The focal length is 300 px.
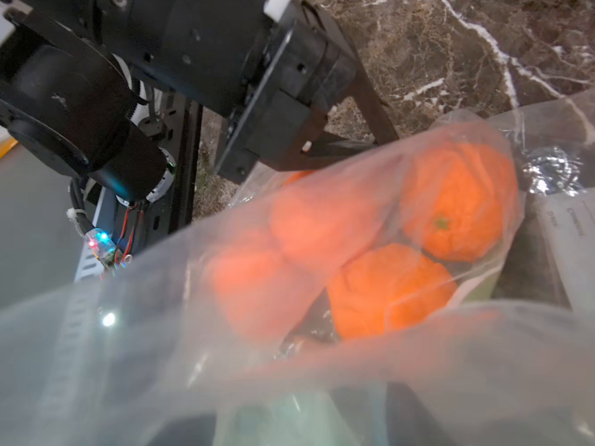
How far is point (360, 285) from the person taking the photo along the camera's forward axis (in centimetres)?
17.0

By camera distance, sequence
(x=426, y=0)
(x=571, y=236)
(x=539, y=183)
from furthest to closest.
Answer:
(x=426, y=0)
(x=539, y=183)
(x=571, y=236)

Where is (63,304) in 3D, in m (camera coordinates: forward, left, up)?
(0.301, 0.235, -0.076)

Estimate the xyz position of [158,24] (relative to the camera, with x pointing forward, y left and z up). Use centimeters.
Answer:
(11.2, 5.1, 6.8)

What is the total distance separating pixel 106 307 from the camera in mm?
281

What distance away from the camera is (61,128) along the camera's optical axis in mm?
213

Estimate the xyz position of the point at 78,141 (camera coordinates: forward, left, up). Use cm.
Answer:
(22.4, 16.2, 5.6)

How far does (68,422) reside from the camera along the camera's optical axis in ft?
0.80

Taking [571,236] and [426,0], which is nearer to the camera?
[571,236]

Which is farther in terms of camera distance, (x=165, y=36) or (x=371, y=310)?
(x=371, y=310)

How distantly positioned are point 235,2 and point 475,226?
0.15 metres

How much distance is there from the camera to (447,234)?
0.539ft

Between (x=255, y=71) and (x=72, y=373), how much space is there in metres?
0.29

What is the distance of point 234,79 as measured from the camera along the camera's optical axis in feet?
0.41

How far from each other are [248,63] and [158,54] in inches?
1.37

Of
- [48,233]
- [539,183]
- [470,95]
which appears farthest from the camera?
[48,233]

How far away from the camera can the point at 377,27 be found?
0.34m

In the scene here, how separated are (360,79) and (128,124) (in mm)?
230

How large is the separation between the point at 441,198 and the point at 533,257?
8.5cm

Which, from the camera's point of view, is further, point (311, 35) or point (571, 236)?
point (571, 236)

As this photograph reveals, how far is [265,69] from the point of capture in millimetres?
113

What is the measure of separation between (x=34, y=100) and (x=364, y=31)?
0.31 meters

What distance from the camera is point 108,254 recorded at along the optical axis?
288mm
